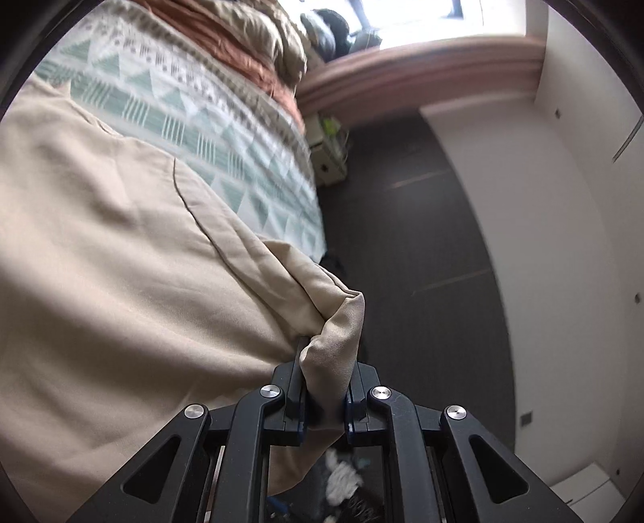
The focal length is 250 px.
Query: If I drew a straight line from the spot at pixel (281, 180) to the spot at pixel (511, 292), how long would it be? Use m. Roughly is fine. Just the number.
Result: 1.4
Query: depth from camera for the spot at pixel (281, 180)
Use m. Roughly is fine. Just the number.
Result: 0.6
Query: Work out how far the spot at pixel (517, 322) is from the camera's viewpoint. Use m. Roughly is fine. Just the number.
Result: 1.2
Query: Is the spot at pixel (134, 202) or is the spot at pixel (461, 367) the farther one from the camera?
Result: spot at pixel (461, 367)
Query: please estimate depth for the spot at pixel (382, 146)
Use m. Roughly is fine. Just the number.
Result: 1.6
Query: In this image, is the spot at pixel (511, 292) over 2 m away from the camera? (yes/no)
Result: No.
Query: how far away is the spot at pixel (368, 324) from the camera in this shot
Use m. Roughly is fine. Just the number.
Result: 1.5
